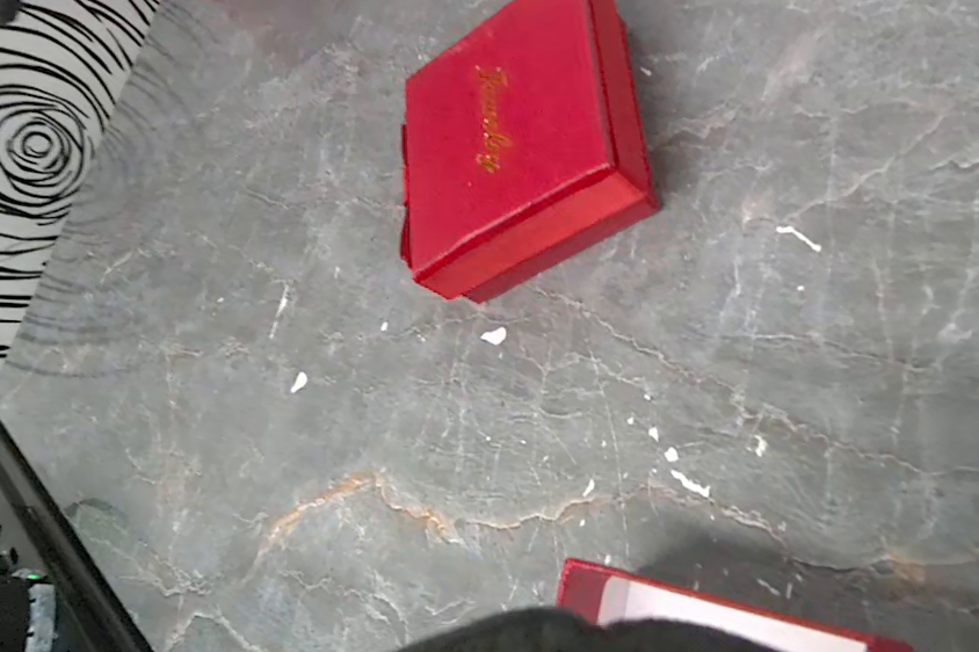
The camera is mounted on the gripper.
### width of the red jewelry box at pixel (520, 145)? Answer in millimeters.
~89mm

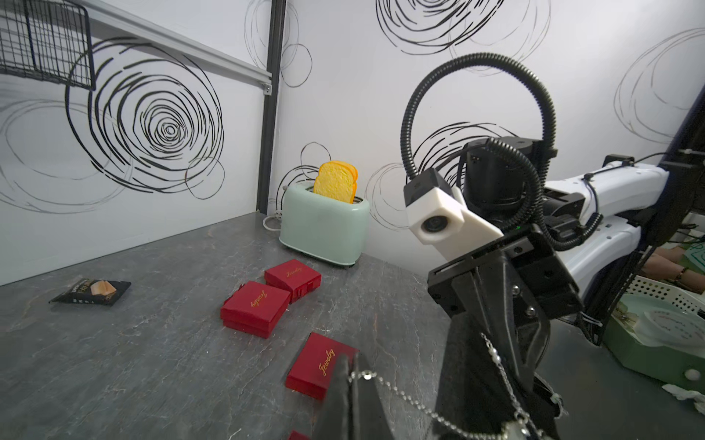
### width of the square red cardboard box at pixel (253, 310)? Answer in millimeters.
~93mm

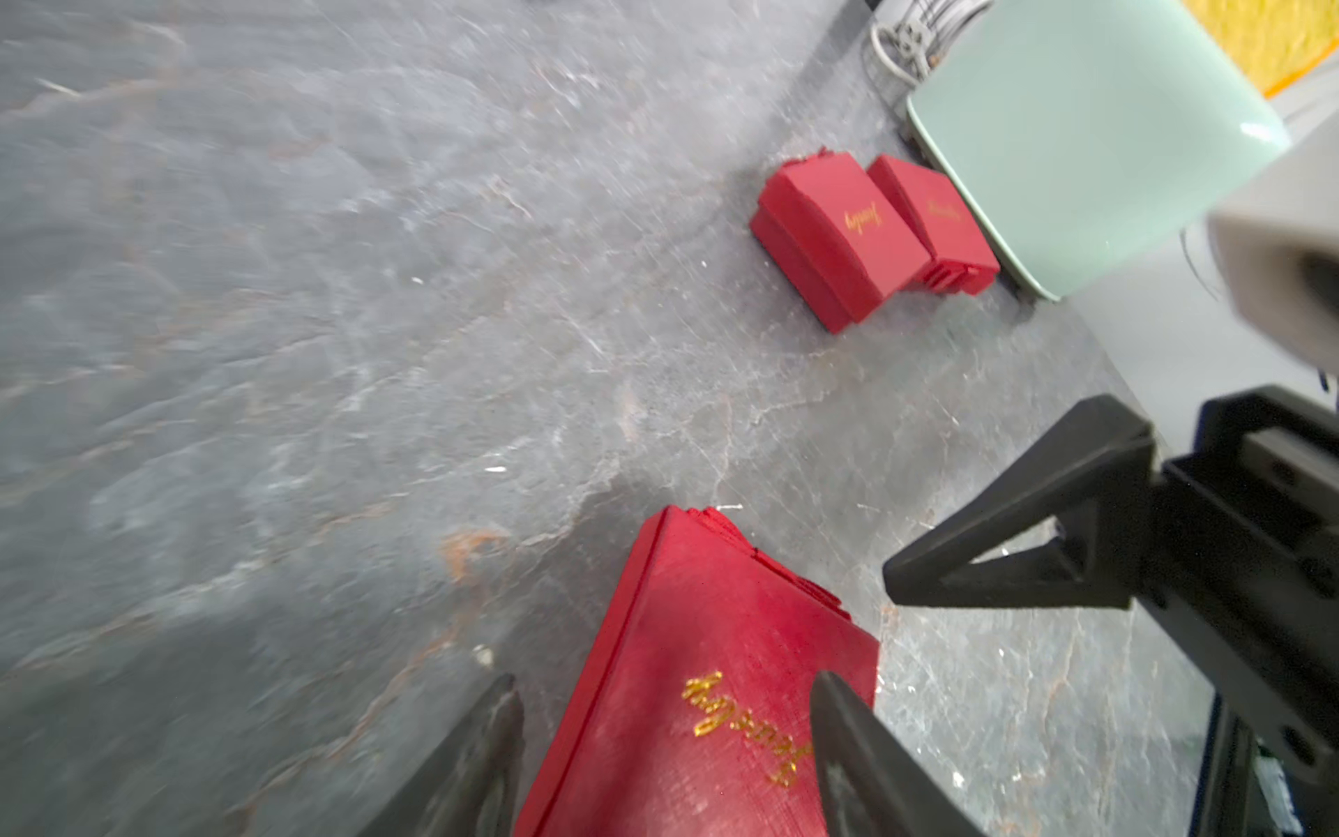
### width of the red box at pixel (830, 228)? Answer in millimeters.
~84mm

